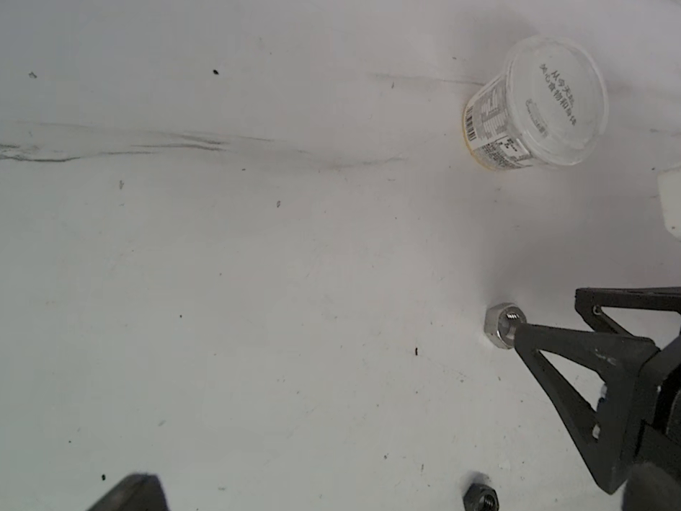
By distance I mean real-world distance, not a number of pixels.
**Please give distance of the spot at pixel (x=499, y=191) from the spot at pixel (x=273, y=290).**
160 mm

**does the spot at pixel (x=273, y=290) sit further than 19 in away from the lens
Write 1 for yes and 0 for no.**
0

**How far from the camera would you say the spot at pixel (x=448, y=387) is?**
288 mm

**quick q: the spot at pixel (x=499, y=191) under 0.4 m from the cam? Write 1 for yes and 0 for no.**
1

